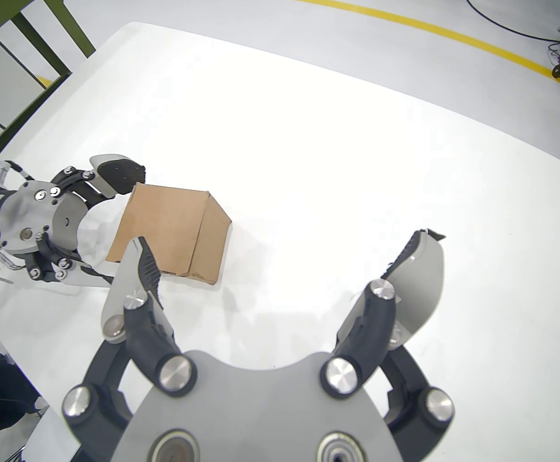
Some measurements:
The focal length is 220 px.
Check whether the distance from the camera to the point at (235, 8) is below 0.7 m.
No
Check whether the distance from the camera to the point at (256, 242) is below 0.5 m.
Yes
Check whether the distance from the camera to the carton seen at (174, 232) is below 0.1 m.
No
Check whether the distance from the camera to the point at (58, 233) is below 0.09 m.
No
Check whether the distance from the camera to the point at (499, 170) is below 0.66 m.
Yes
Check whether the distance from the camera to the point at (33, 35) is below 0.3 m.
No
